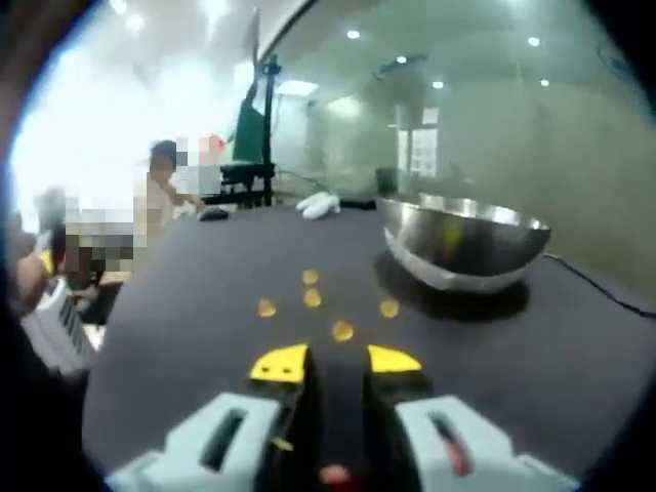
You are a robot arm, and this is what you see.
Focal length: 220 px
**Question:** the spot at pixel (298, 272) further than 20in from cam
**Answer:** no

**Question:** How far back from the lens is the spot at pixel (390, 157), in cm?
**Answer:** 68.8cm

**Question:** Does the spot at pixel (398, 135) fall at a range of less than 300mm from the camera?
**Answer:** no

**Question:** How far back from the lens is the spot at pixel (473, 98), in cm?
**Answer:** 37.7cm

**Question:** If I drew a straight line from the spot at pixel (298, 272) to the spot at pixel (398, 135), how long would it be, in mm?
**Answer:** 608mm

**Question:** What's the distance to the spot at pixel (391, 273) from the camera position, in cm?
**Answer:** 25.2cm

